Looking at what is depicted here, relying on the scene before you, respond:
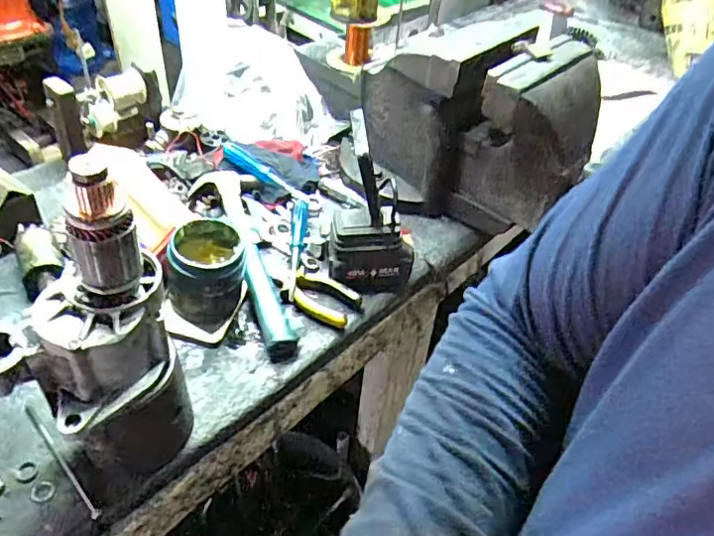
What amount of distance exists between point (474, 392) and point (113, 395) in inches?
13.02

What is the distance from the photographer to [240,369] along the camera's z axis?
0.68 meters

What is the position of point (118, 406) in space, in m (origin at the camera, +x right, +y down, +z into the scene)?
(-0.210, 0.122, 0.490)

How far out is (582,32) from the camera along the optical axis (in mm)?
1423

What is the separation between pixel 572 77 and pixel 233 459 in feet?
2.06

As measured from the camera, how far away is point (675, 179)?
0.24 metres

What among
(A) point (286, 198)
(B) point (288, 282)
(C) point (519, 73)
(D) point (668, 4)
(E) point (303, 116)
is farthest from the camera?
(D) point (668, 4)

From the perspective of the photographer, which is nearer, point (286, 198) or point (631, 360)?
point (631, 360)

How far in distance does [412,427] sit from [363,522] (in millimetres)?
58

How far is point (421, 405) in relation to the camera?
32.7 centimetres

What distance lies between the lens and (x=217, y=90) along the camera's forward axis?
103.3 centimetres

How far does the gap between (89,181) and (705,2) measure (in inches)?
48.77

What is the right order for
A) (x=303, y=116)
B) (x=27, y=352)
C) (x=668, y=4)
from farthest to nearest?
(x=668, y=4), (x=303, y=116), (x=27, y=352)

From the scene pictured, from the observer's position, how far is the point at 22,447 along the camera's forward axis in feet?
1.92

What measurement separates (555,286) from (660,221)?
78mm

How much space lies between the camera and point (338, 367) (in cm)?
74.3

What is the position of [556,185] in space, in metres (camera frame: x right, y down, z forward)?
(0.281, -0.116, 0.783)

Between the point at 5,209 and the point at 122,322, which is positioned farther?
the point at 5,209

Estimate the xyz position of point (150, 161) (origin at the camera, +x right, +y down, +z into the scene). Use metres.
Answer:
(-0.316, -0.163, 0.853)

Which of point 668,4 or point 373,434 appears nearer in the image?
point 373,434

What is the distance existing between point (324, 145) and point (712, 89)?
0.77 metres

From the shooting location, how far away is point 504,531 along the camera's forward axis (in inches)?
11.18

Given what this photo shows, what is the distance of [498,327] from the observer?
0.34 meters
